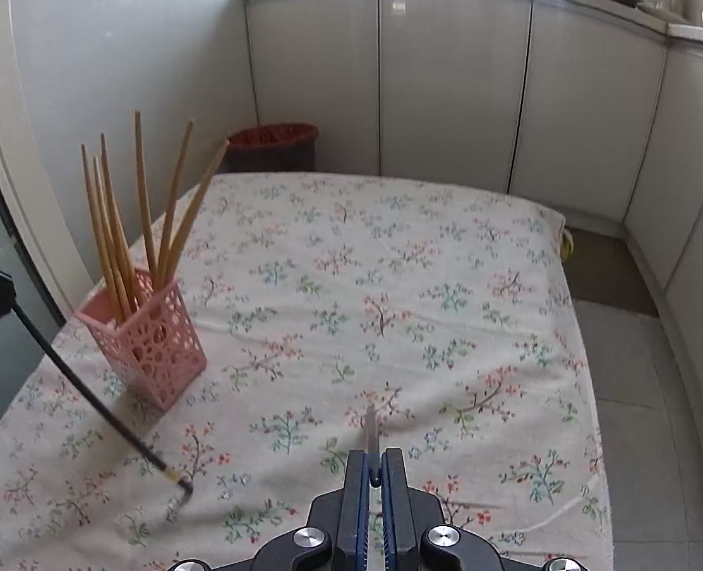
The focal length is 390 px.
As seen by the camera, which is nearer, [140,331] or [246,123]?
[140,331]

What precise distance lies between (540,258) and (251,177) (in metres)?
0.498

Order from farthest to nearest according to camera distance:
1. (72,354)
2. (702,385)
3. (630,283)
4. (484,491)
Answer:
(630,283) > (702,385) > (72,354) > (484,491)

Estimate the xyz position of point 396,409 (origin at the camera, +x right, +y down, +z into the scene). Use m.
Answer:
(0.035, 0.097, 0.292)

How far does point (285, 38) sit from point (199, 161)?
456 mm

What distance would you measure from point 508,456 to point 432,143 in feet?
3.331

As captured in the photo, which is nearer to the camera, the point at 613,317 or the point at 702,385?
the point at 702,385

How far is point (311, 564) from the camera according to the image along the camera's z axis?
0.210 ft

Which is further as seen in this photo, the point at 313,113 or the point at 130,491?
the point at 313,113

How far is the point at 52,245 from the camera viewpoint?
0.439 metres

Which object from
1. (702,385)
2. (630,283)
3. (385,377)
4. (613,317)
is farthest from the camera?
(630,283)

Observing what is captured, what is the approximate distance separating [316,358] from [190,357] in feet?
0.385

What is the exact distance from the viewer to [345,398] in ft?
1.017

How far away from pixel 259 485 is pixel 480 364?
0.697ft

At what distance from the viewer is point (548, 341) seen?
342 mm

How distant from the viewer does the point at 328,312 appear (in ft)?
1.295

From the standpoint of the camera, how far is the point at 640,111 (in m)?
0.806

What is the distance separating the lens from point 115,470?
25.8cm

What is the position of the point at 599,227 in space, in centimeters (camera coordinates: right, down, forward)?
(79.3, -22.6, 108.1)

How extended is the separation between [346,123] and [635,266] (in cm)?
98.9

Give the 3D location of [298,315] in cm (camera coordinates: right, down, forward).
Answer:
(-5.4, 3.0, 39.5)

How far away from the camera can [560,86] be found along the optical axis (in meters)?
0.865

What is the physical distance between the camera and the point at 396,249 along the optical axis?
47.5 cm
